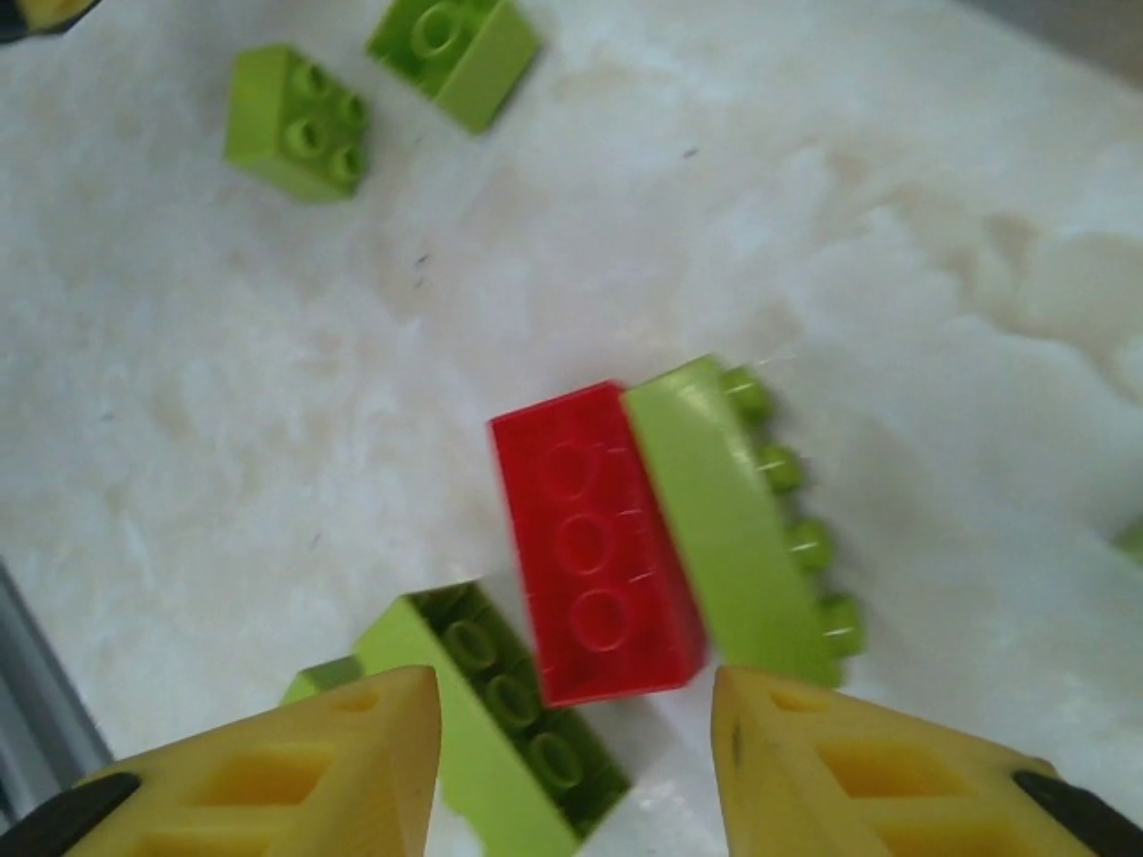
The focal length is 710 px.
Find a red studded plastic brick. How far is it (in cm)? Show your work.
Pixel: (617, 625)
Opposite edges: (571, 394), (630, 694)
Apparent size = sqrt((630 - 571)^2 + (694 - 394)^2) = 306 px
Physical size ≈ 6.3 cm
Depth = focal length * physical size / apparent size = 710 * 6.3 / 306 = 14.6 cm
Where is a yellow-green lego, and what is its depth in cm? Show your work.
Pixel: (295, 129)
Opposite edges: (291, 196), (305, 55)
Apparent size = sqrt((305 - 291)^2 + (196 - 55)^2) = 142 px
Physical size ≈ 3.8 cm
Depth = focal length * physical size / apparent size = 710 * 3.8 / 142 = 19.0 cm
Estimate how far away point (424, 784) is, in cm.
8.5
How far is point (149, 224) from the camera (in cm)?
24.8
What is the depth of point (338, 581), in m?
0.201
